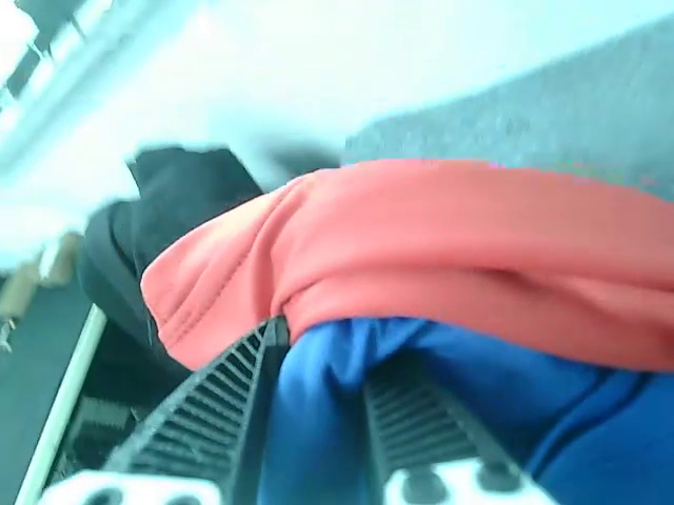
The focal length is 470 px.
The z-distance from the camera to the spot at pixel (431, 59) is 46.6 centimeters.
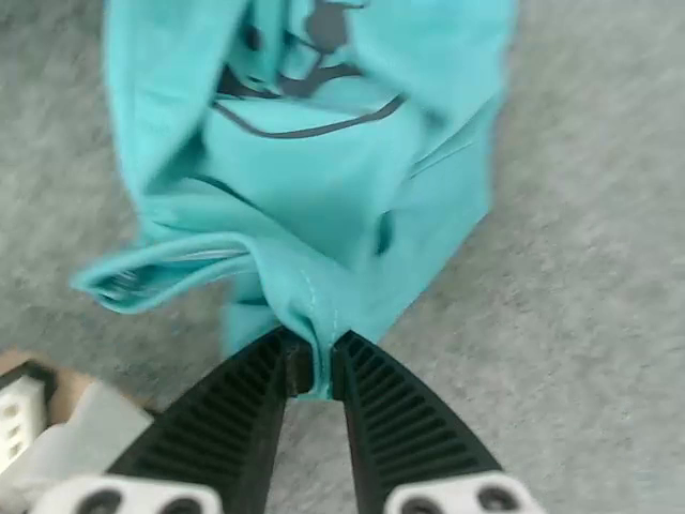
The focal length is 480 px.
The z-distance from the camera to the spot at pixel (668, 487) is 36.1 centimeters.
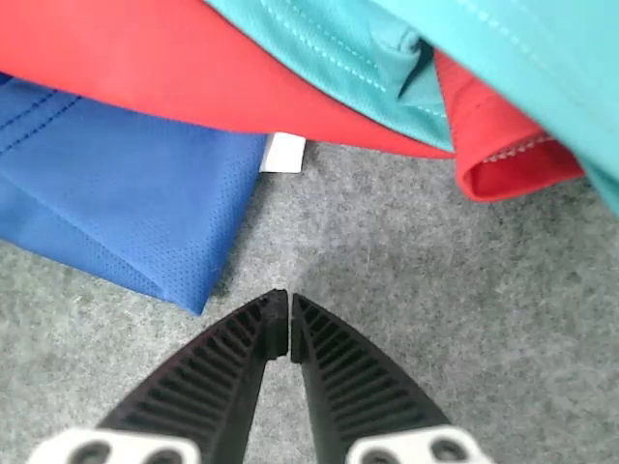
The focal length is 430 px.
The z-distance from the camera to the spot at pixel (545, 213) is 12.9 centimeters.
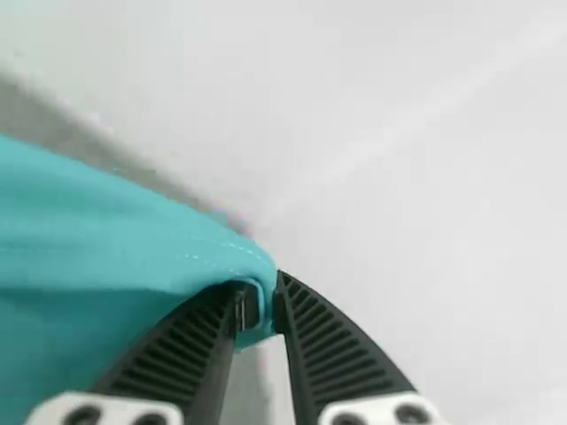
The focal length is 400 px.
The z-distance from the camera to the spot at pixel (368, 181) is 63.4 centimeters.
